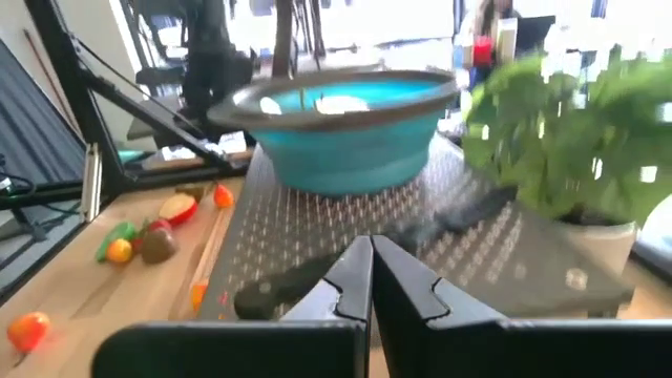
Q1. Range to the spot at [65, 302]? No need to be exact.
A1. 401 mm

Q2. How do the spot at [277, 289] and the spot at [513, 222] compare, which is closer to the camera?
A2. The spot at [277, 289]

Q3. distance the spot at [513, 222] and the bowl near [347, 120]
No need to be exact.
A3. 129 mm

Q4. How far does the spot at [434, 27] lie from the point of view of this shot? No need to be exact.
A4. 3363 mm

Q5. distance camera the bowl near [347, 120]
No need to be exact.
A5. 206 mm

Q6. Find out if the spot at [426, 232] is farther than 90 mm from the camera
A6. Yes

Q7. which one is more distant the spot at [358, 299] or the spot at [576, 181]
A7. The spot at [576, 181]

